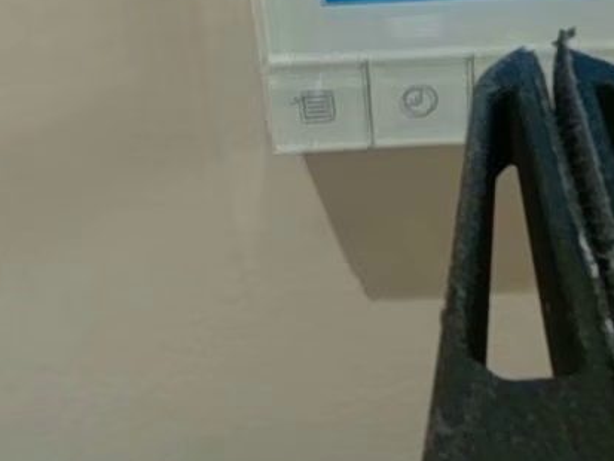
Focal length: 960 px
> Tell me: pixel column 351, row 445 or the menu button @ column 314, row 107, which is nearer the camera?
The menu button @ column 314, row 107.
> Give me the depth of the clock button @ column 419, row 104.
I'd say 147 millimetres.
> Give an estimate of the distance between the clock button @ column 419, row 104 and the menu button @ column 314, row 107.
It comes to 16 millimetres.
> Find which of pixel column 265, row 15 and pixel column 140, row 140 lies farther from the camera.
Pixel column 140, row 140 is the farther one.
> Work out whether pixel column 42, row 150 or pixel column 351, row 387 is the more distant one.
Pixel column 351, row 387 is further away.
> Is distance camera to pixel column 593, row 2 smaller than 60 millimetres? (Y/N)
N
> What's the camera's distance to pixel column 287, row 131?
I'd say 151 millimetres.
